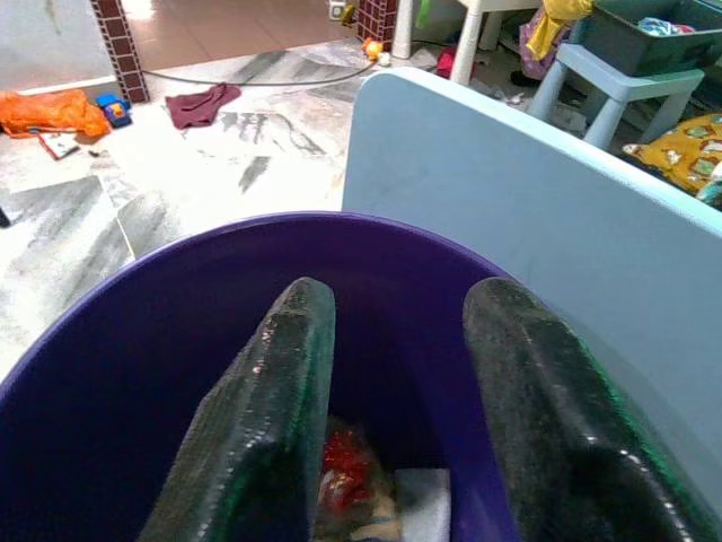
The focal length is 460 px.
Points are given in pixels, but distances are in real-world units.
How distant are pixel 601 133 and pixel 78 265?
130.3 cm

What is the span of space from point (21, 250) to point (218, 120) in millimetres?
631

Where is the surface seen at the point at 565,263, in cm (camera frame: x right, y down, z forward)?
(12.5, -0.2, 27.5)

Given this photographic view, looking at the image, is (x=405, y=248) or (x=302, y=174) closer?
(x=405, y=248)

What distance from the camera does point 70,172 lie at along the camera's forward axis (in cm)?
119.4

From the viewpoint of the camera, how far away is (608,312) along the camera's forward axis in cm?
26.6

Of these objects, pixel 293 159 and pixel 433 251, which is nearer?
pixel 433 251

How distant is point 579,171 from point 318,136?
1.167 meters

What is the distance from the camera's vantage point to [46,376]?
0.214 meters

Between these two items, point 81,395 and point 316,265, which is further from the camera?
point 316,265

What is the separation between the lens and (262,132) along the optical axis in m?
1.346

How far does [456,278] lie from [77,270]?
3.244ft

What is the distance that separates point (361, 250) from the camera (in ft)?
0.906

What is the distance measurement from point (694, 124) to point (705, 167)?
0.188m

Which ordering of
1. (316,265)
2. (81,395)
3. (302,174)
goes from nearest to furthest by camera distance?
(81,395), (316,265), (302,174)

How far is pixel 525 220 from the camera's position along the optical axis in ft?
0.934

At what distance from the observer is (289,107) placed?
1439mm

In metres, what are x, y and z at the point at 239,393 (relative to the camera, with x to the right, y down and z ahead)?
(-0.016, 0.017, 0.061)

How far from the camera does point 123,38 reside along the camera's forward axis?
1286mm

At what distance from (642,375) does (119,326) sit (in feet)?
0.970

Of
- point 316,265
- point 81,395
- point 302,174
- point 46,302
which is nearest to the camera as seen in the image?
point 81,395

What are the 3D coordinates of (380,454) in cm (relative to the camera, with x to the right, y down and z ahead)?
(1.9, 16.5, 40.4)

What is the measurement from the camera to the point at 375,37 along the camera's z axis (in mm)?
1676
